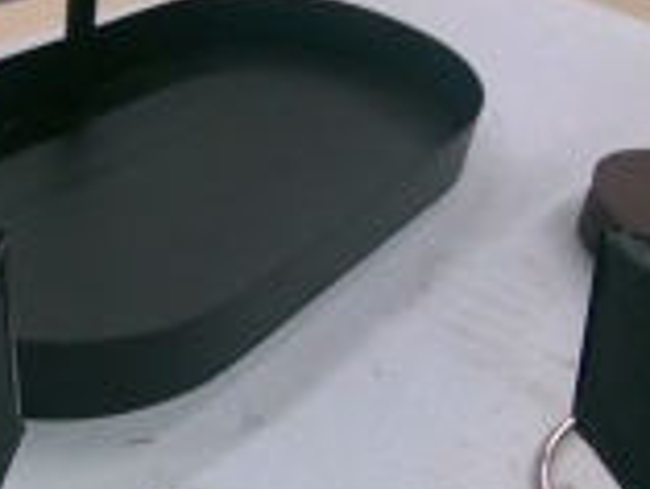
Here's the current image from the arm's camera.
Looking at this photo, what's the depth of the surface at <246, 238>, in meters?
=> 0.329 meters
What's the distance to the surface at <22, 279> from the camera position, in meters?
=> 0.286 meters
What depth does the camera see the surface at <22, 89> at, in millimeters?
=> 352 millimeters
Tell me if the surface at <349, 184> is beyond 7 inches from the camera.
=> Yes
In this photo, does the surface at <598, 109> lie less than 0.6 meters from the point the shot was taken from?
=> Yes
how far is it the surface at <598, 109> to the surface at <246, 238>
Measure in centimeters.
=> 23.3 centimeters
